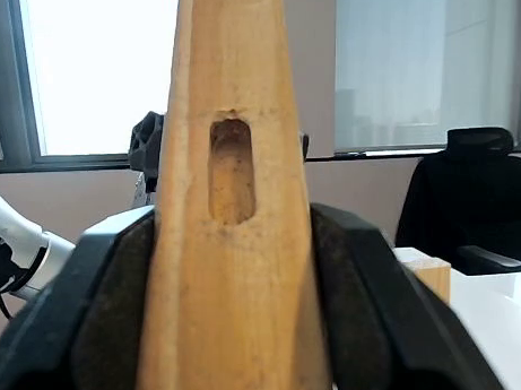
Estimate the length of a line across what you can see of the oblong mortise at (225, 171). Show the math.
Real size ≈ 1.2 cm
Endpoints: (209, 171), (253, 171)
Size in the image = 253 - 209 = 44 px
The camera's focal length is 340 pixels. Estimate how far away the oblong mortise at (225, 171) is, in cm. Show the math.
Distance = focal length * real size / size in the image = 340 * 1.2 / 44 = 9.3 cm
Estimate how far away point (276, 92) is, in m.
0.103
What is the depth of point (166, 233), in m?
0.083
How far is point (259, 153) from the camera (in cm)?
9.3
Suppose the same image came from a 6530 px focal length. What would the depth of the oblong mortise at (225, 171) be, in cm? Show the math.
Distance = focal length * real size / size in the image = 6530 * 1.2 / 44 = 178.1 cm
